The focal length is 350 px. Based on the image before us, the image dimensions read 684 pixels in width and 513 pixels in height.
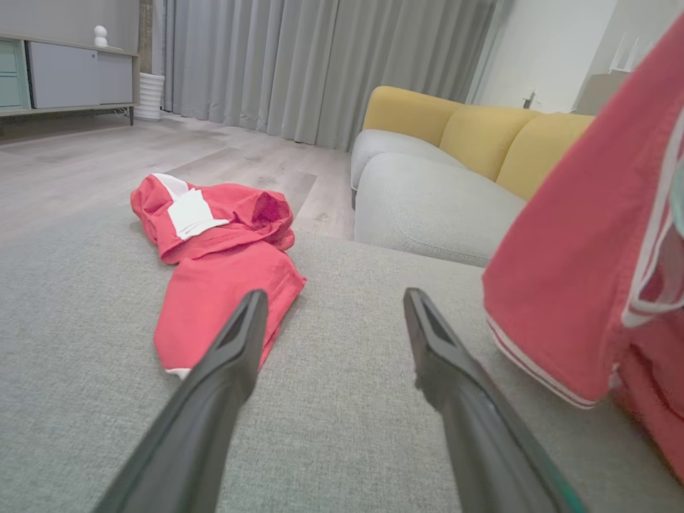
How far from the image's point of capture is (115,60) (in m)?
2.249

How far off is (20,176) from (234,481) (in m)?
1.746

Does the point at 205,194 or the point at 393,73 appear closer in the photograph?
the point at 205,194

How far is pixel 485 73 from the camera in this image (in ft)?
10.086

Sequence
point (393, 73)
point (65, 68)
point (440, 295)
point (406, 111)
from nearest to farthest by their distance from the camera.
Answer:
point (440, 295)
point (65, 68)
point (406, 111)
point (393, 73)

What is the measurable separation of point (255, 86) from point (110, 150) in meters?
1.992

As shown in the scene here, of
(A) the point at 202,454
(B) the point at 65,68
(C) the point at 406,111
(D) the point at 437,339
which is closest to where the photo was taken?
(A) the point at 202,454

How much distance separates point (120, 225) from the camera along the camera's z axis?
0.371 metres

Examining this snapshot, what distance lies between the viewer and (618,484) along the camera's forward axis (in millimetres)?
196

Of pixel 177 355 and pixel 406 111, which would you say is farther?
pixel 406 111

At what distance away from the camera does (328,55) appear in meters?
3.356

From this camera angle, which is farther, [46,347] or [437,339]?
[46,347]

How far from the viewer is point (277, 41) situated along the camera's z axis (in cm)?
333.9

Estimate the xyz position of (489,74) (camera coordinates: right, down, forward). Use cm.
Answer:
(123.3, -152.0, 296.4)

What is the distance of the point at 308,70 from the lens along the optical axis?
3402 mm

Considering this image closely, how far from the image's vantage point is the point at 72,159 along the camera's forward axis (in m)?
1.637

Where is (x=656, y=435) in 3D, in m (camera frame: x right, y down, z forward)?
(0.207, 0.117, 0.218)

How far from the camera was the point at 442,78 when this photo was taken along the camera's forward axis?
3.422m

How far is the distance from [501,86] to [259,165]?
1.895 metres

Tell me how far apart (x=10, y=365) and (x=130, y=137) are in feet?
8.374

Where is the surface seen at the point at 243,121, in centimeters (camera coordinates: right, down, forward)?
(-101.9, -139.3, 362.1)

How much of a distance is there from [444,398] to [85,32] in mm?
3233

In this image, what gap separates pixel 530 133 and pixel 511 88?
1294mm
